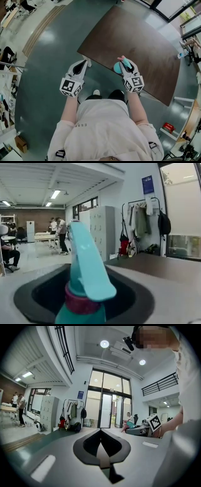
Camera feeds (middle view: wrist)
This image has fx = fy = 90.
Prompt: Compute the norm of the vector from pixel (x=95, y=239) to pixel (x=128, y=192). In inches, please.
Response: 72.8 inches

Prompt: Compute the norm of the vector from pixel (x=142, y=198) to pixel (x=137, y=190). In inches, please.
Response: 10.4 inches

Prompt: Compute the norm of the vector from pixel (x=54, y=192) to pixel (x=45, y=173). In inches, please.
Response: 33.0 inches

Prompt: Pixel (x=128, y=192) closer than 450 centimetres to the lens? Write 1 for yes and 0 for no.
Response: 1

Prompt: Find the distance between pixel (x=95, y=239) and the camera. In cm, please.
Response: 333.3 centimetres

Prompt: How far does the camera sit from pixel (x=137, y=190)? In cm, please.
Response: 220.4 centimetres

